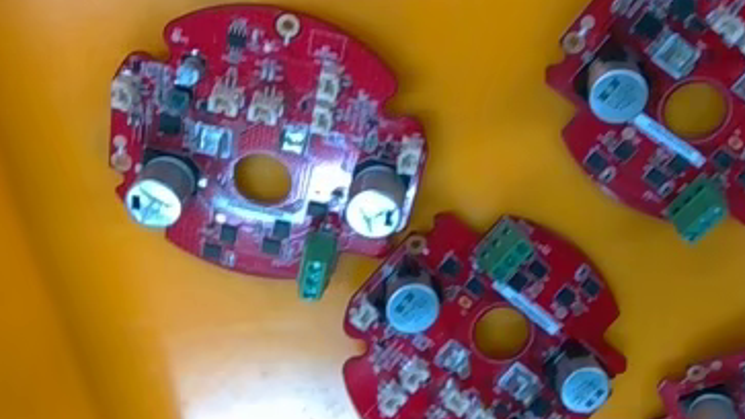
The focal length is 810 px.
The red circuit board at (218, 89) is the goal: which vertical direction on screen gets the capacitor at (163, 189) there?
up
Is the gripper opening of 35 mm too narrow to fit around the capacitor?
nope
